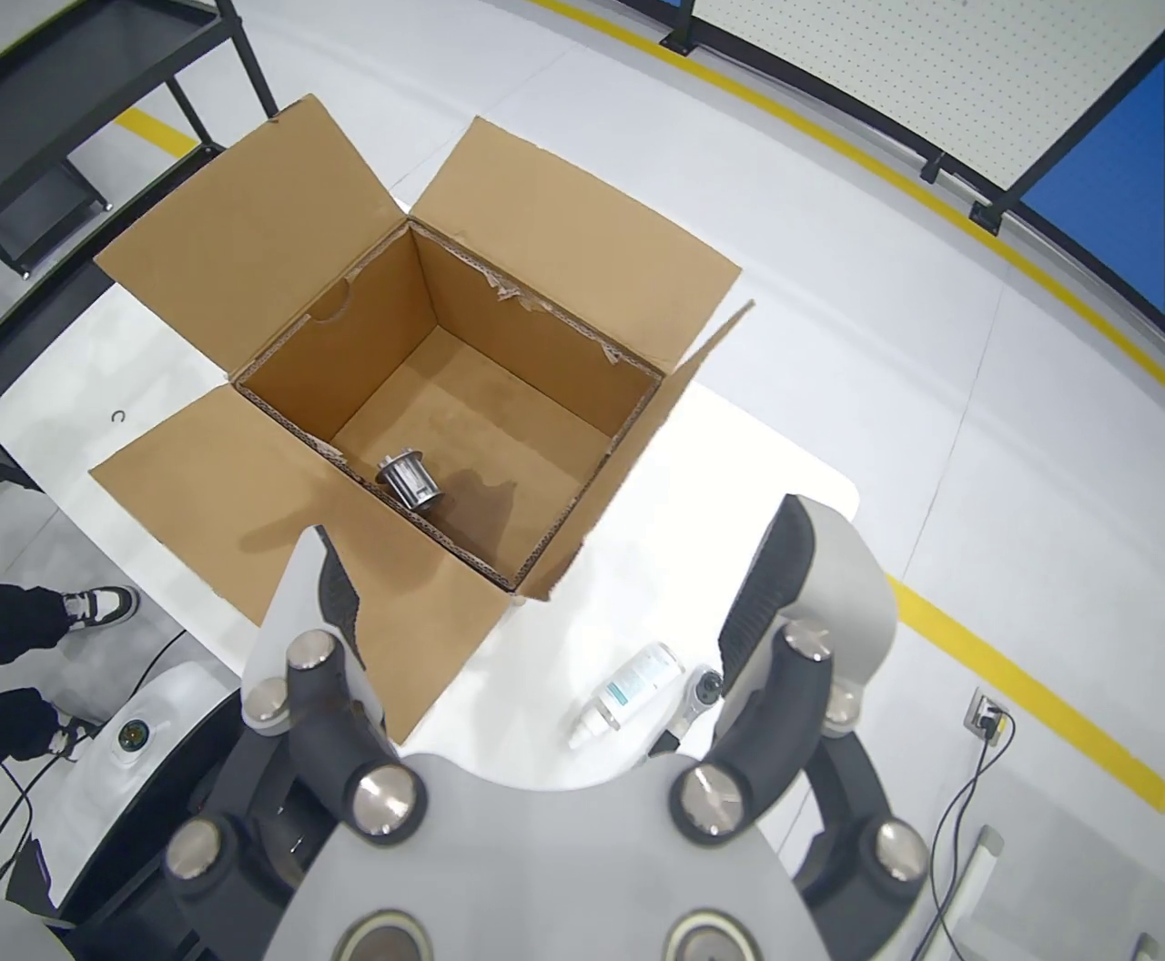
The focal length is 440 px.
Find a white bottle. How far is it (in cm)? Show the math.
Pixel: (653, 669)
Opposite edges: (568, 741), (672, 653)
Span in the image = sqrt((672 - 568)^2 + (741 - 653)^2) = 136 px
True span ≈ 13.3 cm
Depth = focal length * true span / span in the image = 440 * 13.3 / 136 = 43.0 cm
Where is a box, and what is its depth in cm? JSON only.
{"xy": [515, 328], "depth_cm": 47.0}
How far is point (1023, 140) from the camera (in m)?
1.44
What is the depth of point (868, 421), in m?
1.36
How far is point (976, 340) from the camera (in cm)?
151.1
